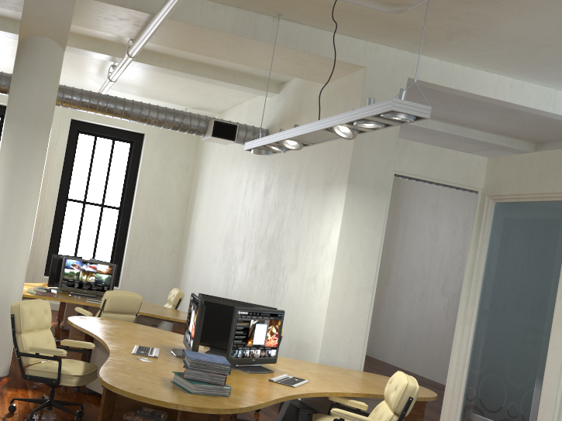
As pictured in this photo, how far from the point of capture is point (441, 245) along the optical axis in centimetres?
1438

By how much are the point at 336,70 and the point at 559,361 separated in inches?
158

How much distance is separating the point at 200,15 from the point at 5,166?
8.81ft

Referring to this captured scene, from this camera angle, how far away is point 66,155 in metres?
13.8

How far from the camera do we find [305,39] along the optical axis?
26.3 ft

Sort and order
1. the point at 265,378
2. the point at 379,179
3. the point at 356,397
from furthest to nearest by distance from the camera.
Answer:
the point at 379,179 > the point at 356,397 > the point at 265,378

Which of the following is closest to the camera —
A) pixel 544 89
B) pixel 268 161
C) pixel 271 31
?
pixel 271 31

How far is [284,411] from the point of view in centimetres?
655

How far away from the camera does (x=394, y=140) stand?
333 inches

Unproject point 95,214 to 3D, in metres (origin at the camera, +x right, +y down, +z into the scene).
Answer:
(-5.96, 0.13, 21.63)

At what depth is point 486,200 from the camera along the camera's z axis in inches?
348

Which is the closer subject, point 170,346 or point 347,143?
point 170,346

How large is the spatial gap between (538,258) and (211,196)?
21.6 feet

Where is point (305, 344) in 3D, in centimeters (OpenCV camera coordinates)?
(28, 162, 843)

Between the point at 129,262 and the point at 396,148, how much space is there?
7396 millimetres

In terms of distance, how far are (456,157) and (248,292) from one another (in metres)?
3.58

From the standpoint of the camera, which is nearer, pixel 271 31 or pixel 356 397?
pixel 356 397

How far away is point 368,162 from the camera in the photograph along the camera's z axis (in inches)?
328

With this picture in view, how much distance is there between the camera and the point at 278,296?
30.8ft

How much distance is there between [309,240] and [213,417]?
170 inches

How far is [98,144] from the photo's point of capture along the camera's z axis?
70.8 ft

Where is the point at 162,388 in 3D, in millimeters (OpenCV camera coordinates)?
(-808, 1223, 4628)

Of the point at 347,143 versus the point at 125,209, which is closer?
the point at 347,143
